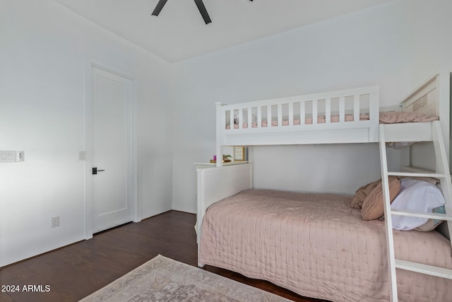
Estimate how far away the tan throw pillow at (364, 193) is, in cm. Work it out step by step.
Opposite edges: (379, 179), (357, 209)
Actual size ~ 34.5 cm
Apparent size = sqrt((379 - 357)**2 + (209 - 179)**2) = 37 px
Focal length ~ 210 px
Depth = focal length * actual size / apparent size = 210 * 34.5 / 37 = 195.8 cm
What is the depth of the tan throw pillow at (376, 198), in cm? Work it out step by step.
Opposite edges: (394, 176), (365, 220)
Actual size ~ 38.1 cm
Apparent size = sqrt((394 - 365)**2 + (220 - 176)**2) = 53 px
Depth = focal length * actual size / apparent size = 210 * 38.1 / 53 = 151.0 cm
